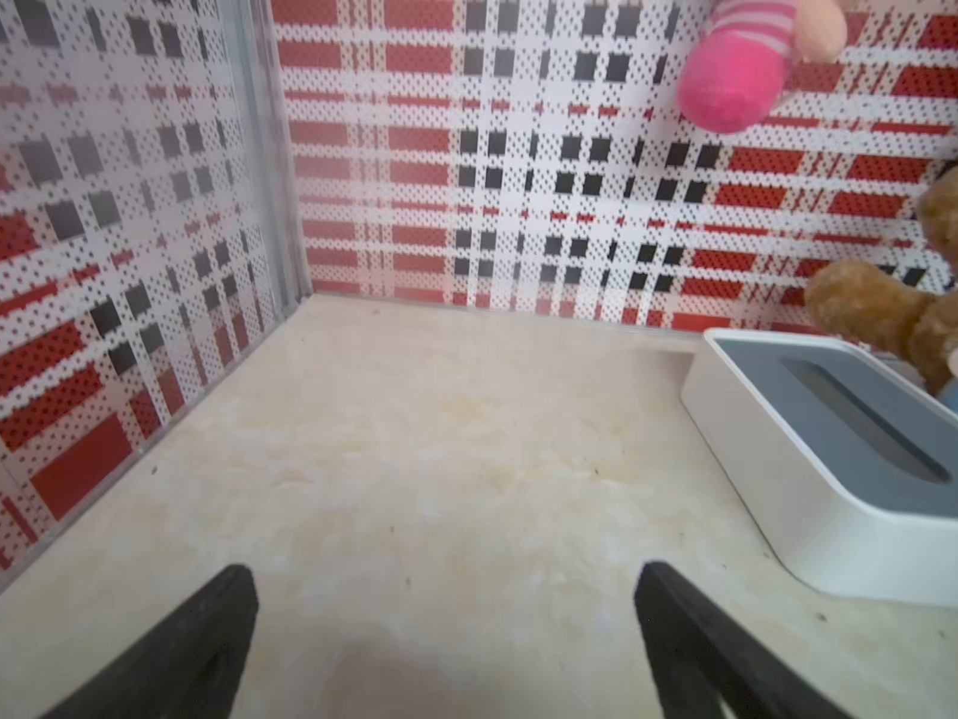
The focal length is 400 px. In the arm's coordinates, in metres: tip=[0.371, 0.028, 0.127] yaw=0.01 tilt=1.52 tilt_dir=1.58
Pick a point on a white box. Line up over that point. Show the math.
White box: pixel (854, 547)
Where the gripper would land: below the image
Gap right in the image ≈ 0.207 m
Gap up in the image ≈ 0.072 m
Image right, in the arm's axes = (cos(yaw), sin(yaw)) = (cos(0.01), sin(0.01)) = (1.000, 0.010)
Image up, in the arm's axes = (-sin(yaw), cos(yaw)) = (-0.010, 1.000)
Move = gap right × image right + gap up × image up = 0.207 × (1.000, 0.010) + 0.072 × (-0.010, 1.000) = (0.206, 0.074) m
Goal = tip + move = (0.371, 0.028) + (0.206, 0.074) = (0.577, 0.102) m
Distance to move = √(0.206² + 0.074²) = 0.219 m
Lined up before moving (within 0.02 m)? 0.219 ≥ 0.02, so no
